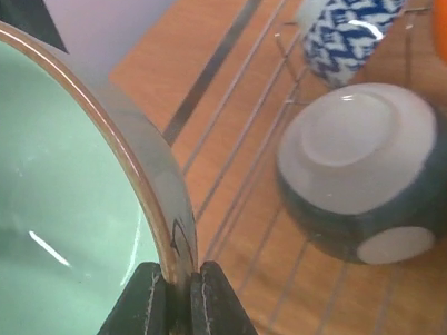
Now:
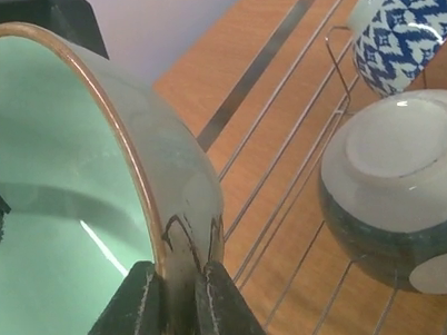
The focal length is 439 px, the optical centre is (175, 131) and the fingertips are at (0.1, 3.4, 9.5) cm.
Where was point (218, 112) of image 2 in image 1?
[182, 106]
